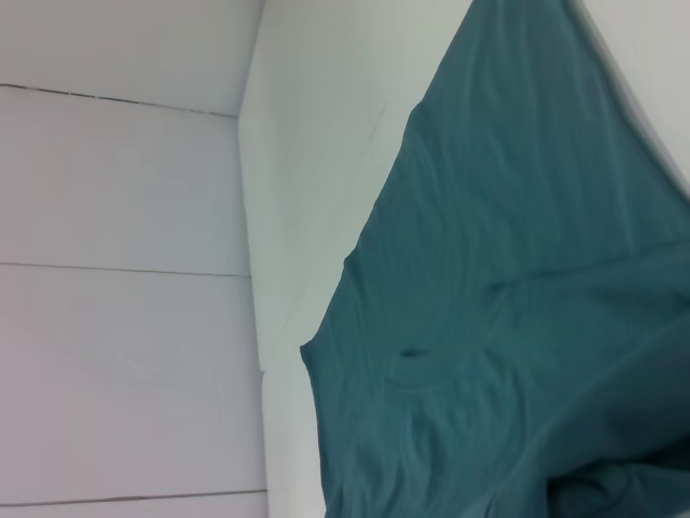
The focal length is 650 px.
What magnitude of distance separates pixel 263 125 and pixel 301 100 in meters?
0.26

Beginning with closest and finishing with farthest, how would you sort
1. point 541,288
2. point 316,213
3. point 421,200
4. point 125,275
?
point 541,288, point 421,200, point 316,213, point 125,275

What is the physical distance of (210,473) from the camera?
3.281 ft

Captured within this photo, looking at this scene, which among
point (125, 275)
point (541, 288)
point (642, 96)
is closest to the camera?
point (642, 96)

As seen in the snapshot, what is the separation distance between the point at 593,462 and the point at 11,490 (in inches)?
34.09

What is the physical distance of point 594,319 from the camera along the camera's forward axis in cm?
31.8

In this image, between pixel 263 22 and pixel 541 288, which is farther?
pixel 263 22

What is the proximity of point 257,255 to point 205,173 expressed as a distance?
25.5cm

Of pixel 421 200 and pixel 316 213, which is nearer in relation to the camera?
pixel 421 200

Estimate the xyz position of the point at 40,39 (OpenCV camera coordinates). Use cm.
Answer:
(-55.0, -39.3, 116.6)

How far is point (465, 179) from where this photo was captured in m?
0.45

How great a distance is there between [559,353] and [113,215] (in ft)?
3.29

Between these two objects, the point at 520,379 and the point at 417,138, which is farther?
the point at 417,138

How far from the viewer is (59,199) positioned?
115.9 centimetres

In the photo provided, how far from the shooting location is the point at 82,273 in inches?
43.39

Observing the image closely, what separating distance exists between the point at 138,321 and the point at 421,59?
0.74m

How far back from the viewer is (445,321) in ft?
1.54

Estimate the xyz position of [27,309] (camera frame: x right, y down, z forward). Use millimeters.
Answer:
(-511, 75, 1042)

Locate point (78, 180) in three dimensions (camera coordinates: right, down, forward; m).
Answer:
(-0.494, -0.146, 1.191)

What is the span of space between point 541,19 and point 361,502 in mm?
433

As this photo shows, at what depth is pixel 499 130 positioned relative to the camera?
0.41 m

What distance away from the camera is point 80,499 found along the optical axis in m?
0.92

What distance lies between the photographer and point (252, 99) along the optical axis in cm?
124.9
